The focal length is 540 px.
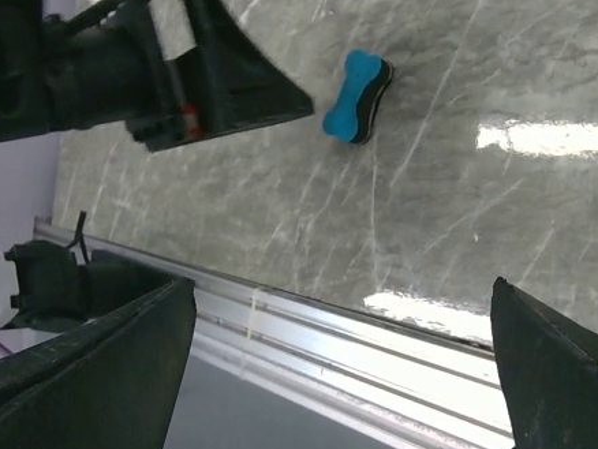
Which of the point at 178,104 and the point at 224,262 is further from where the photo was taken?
the point at 224,262

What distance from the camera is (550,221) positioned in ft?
1.099

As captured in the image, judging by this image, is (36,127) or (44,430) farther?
(36,127)

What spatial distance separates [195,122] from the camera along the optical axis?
12.99 inches

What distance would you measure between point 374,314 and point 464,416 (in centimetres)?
10.4

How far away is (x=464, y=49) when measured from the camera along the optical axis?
385 millimetres

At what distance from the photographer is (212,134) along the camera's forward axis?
1.053 feet

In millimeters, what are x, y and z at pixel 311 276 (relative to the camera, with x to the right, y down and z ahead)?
(12, 46, 478)

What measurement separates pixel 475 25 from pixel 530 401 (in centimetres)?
33.5

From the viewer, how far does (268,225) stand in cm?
52.0

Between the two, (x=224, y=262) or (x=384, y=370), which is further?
(x=224, y=262)

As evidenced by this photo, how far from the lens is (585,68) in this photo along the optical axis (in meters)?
0.325

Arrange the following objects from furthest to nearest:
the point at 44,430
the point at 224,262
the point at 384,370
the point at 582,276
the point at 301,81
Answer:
the point at 224,262 → the point at 301,81 → the point at 384,370 → the point at 582,276 → the point at 44,430

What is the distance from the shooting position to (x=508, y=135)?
35.8 cm

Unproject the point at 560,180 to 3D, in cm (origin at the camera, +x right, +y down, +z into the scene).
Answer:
(17.0, -2.9, 33.2)

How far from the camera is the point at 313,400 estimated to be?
1.527 ft

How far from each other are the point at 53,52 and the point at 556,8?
30.9 cm

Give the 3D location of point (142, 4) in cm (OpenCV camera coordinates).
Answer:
(-8.9, -12.6, 31.8)

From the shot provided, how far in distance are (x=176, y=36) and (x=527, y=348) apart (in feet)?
2.024

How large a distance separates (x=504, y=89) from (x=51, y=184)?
28.96 inches

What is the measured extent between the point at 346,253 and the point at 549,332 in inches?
13.74

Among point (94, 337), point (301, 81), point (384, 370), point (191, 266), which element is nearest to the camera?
point (94, 337)

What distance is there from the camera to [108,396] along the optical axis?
0.344 feet
